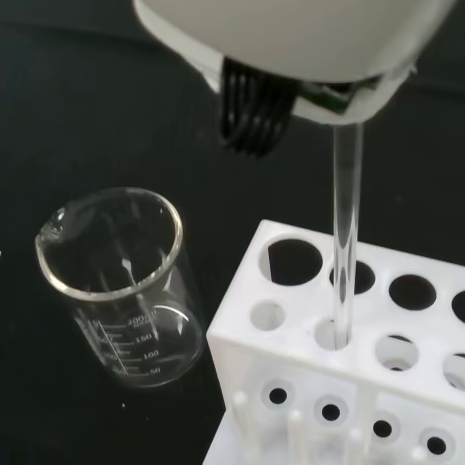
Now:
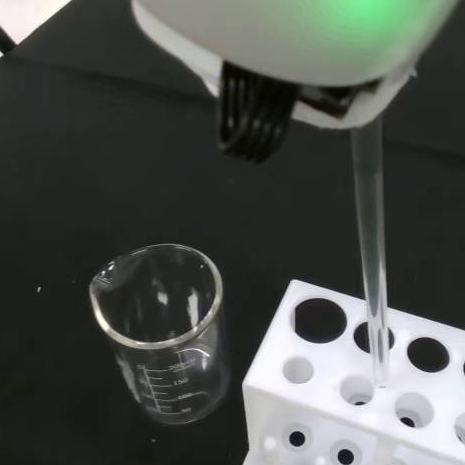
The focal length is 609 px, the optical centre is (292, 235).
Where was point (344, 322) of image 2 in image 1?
[320, 263]
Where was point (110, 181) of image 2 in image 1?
[74, 138]
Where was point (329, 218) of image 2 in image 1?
[310, 164]
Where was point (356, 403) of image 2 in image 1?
[332, 348]
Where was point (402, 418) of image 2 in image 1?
[384, 362]
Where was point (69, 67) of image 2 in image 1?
[30, 23]
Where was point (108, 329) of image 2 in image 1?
[57, 283]
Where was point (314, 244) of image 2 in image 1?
[294, 192]
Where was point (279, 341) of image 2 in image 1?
[247, 286]
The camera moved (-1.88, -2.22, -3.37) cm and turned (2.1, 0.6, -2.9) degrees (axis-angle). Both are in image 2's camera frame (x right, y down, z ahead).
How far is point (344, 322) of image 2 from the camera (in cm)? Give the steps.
In image 1: (320, 263)
Lens distortion: small
With the camera's turn undone = (320, 263) rotated by (-2.1, -0.6, 2.9) degrees = (312, 287)
Shift in y = 287 - 322 = -35 px
Pixels from centre = 287 - 235 = 52 px
Depth = (focal length × move down - pixels from centre × move ahead) / shift = (609 × (-2.22) - 52 × (-3.37)) / (-35) = (-1351.98 - (-175.24)) / (-35) = -1176.74 / (-35) = 33.6 cm
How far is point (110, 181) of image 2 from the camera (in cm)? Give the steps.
In image 1: (74, 138)
Lens distortion: small
With the camera's turn undone = (74, 138) rotated by (-2.1, -0.6, 2.9) degrees = (73, 149)
Shift in x = 73 - 110 = -37 px
Pixels from centre = 73 - 292 = -219 px
Depth = (focal length × move right - pixels from centre × move ahead) / shift = (609 × (-1.88) - (-219) × (-3.37)) / (-37) = (-1144.92 - 738.03) / (-37) = -1882.95 / (-37) = 50.9 cm
